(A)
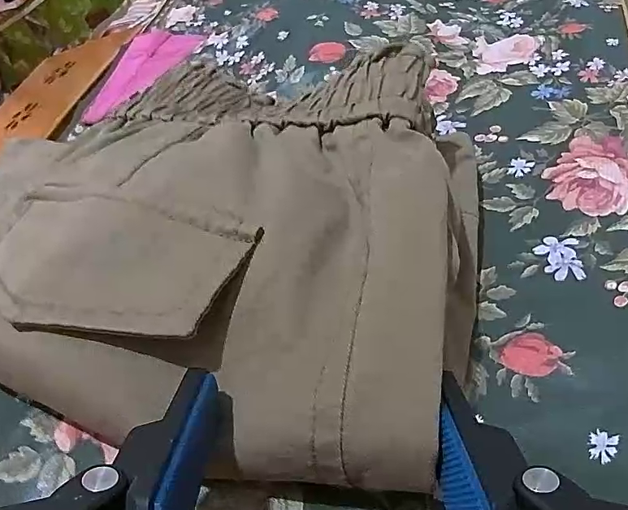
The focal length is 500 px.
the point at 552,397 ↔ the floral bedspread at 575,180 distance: 118 mm
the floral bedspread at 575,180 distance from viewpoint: 208 mm
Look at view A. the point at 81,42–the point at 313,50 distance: 1438 mm
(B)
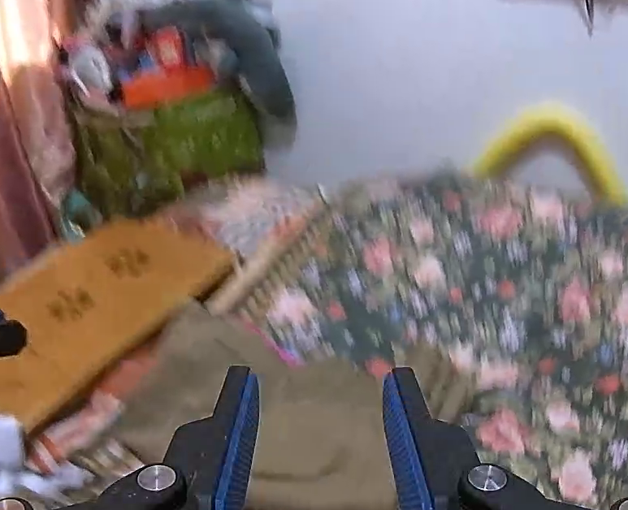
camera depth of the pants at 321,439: 365 mm
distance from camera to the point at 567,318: 539 mm
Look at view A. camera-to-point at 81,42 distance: 1445 mm
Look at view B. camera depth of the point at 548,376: 457 mm
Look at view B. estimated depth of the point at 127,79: 1500 mm
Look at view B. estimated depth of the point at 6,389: 578 mm
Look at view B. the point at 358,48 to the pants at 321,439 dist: 1350 mm
